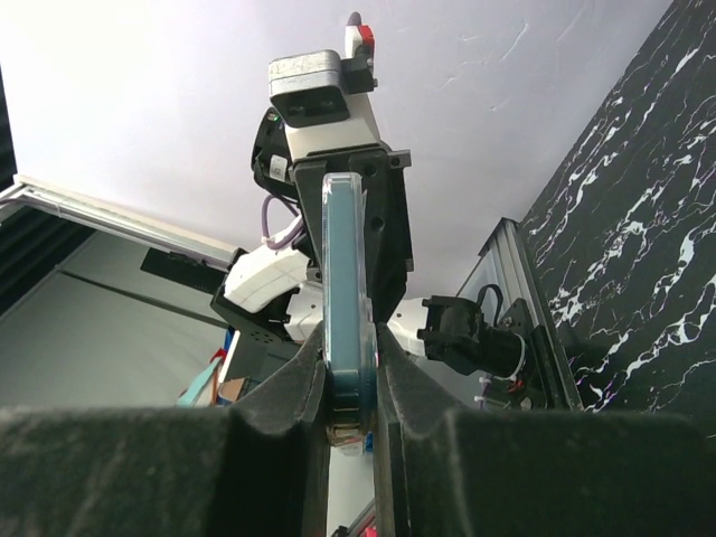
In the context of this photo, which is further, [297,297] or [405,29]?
[405,29]

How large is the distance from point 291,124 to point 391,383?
225 millimetres

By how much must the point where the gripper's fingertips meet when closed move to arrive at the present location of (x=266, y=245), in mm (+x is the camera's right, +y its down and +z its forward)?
(-105, -52, 362)

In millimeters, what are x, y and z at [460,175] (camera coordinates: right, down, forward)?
(180, -173, 776)

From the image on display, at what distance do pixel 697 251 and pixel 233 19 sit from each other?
67.9 centimetres

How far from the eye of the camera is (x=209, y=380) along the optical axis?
2.687 metres

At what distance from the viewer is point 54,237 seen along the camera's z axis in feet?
10.283

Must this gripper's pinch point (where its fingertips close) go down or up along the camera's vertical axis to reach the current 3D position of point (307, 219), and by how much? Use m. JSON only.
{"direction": "up", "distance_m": 0.053}

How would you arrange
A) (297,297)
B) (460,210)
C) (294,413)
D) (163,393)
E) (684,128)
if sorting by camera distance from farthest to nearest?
(163,393) > (460,210) > (297,297) > (684,128) > (294,413)

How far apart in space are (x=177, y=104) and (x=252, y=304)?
432 millimetres

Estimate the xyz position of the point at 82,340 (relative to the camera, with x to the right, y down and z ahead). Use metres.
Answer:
(-1.868, 0.457, 2.936)

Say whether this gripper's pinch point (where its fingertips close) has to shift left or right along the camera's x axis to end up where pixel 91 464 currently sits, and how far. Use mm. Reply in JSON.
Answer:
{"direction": "left", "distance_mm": 18}

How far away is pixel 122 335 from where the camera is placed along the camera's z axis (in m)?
3.052

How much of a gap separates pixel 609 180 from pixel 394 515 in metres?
0.587

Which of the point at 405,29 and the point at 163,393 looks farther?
the point at 163,393

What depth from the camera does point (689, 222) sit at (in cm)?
40.2

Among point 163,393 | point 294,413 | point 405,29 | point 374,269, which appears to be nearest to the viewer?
point 294,413

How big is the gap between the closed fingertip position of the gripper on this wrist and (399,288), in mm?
162

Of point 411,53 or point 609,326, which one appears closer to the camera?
point 609,326

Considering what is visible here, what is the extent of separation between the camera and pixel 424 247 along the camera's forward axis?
2.897 feet

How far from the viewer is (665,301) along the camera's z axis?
39.8cm

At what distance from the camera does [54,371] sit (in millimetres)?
2756

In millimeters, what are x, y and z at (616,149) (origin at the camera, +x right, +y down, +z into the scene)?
(327, -157, 550)

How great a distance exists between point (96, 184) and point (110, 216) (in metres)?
0.070

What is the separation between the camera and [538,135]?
0.712 m

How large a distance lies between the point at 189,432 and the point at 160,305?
140.60 inches

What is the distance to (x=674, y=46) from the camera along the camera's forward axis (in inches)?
20.01
